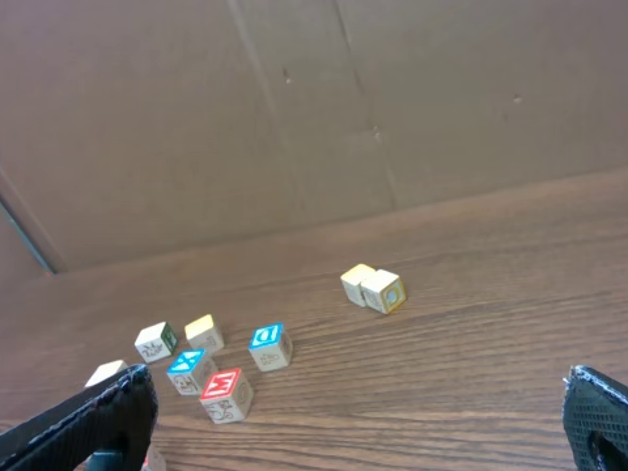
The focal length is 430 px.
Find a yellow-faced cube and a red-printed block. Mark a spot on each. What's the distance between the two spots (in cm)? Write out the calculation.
Yellow-faced cube: pixel (382, 288), depth ≈ 41.4 cm
Red-printed block: pixel (220, 386), depth ≈ 35.8 cm
Gap across the image ≈ 16.0 cm
Depth gap = 41.4 - 35.8 = 5.6 cm
Total distance = sqrt(gap across the image^2 + depth gap^2) = sqrt(16.0^2 + 5.6^2) = 17.0 cm
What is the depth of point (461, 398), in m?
0.309
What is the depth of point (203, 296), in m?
0.593
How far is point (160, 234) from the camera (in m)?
0.810
